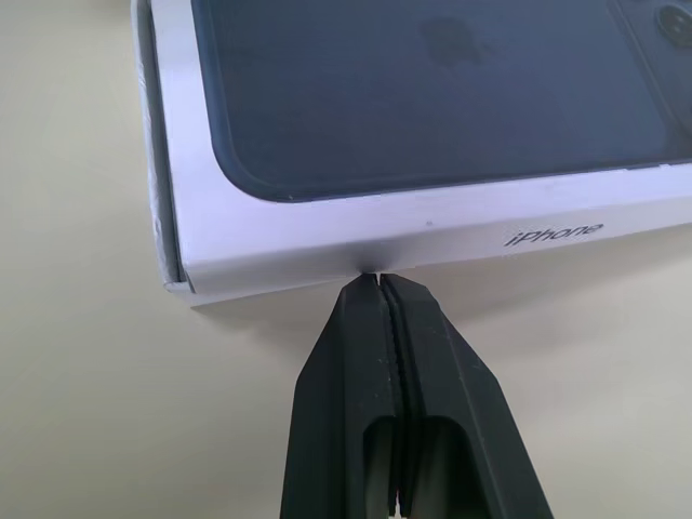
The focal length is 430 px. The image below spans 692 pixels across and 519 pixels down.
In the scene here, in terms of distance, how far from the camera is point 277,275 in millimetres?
92

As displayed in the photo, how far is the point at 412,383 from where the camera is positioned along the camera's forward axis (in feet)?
0.205

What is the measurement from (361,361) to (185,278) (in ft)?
0.137

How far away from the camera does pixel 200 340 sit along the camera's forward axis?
0.109 meters

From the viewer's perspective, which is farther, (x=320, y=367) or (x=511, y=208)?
(x=511, y=208)

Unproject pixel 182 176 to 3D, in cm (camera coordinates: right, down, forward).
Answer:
(-3.1, -1.6, 8.4)

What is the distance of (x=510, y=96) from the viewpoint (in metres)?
0.108

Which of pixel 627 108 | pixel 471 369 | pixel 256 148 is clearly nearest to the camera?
pixel 471 369

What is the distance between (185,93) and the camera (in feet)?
0.296

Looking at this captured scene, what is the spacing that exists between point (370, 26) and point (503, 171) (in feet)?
0.161

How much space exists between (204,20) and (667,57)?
13.4 centimetres

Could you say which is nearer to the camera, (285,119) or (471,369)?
(471,369)

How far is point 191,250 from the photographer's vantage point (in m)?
0.080

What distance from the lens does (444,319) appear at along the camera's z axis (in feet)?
0.244

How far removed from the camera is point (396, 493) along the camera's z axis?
2.52 inches

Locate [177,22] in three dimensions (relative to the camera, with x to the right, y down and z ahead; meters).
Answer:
(-0.037, -0.054, 0.097)

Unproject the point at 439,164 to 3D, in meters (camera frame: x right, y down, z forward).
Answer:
(0.022, -0.021, 0.096)

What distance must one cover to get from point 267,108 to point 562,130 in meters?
0.074

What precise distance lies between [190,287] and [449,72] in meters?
0.080

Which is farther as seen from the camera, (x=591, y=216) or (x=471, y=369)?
(x=591, y=216)

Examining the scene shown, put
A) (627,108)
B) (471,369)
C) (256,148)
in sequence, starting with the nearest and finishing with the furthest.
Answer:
1. (471,369)
2. (256,148)
3. (627,108)

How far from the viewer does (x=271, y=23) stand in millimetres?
102

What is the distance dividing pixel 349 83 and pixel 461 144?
29 millimetres
